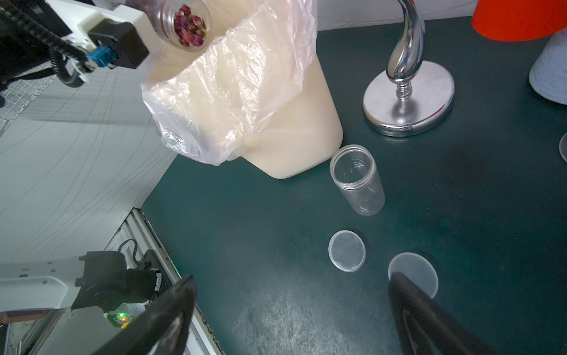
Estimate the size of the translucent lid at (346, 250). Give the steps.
Actual size ≈ 5.5 cm
Edge pixels: (333, 264), (360, 238)
Size in the image = √((360 − 333)² + (264 − 238)²) = 37 px
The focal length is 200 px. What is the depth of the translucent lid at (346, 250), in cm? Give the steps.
Distance = focal length × actual size ÷ size in the image = 200 × 5.5 ÷ 37 = 29.7 cm
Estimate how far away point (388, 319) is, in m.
0.256
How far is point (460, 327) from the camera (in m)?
0.067
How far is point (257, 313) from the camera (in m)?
0.336
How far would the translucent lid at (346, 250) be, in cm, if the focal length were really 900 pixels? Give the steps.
Distance = focal length × actual size ÷ size in the image = 900 × 5.5 ÷ 37 = 133.8 cm
